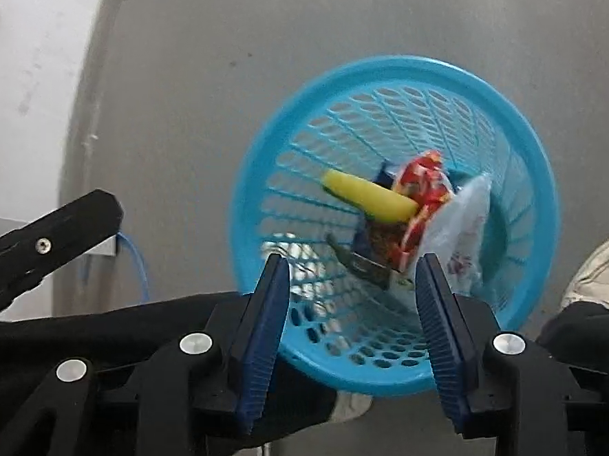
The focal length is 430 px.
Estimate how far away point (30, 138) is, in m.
0.70
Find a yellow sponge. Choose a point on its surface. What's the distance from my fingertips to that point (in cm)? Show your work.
Where the fingertips would meet: pixel (357, 284), depth: about 12.9 cm
Yellow sponge: pixel (381, 204), depth: about 42.1 cm
Forward = object depth - fingertip depth = 42.1 - 12.9 = 29.2 cm
Right of the fingertips: about 2.7 cm
Down from the fingertips: about 0.1 cm
Distance = sqrt(forward^2 + right^2 + down^2) = sqrt(29.2^2 + 2.7^2 + 0.1^2) = 29.3 cm
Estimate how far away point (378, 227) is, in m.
0.42
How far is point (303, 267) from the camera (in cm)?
40.5
